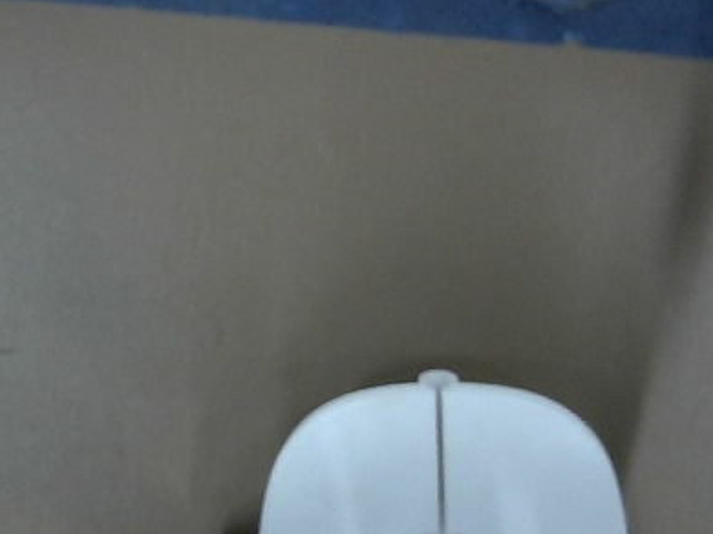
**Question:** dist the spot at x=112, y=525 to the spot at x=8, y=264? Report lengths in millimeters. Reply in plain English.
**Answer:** 50 mm

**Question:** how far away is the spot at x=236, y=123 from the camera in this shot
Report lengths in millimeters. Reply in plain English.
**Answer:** 126 mm.

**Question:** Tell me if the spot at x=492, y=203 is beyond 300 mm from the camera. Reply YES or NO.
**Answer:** NO

